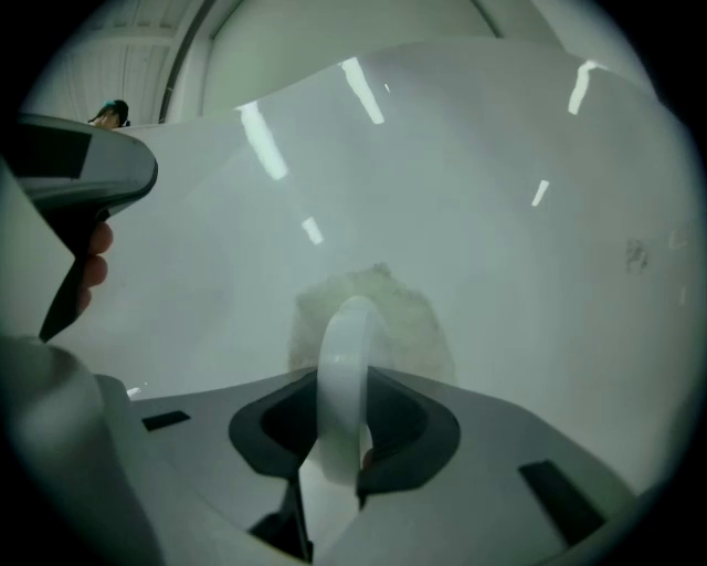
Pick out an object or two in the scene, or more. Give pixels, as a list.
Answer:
- white loop handle (345, 365)

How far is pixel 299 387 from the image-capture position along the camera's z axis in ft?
0.246

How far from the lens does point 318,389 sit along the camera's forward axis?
88 millimetres
